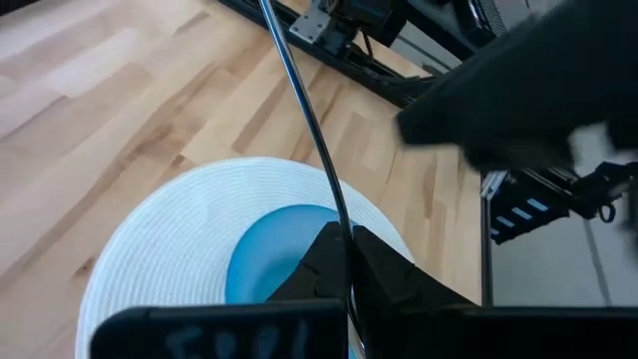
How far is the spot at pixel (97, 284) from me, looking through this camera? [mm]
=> About 289 mm from the camera.
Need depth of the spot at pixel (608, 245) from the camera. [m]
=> The camera is 2.300 m from the spot at pixel (608, 245).
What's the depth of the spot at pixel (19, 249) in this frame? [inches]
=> Its depth is about 11.1 in.
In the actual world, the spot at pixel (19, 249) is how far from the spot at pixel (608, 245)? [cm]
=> Somewhere around 310.8 cm.
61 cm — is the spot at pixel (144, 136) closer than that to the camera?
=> yes
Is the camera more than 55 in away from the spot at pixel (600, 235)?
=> yes
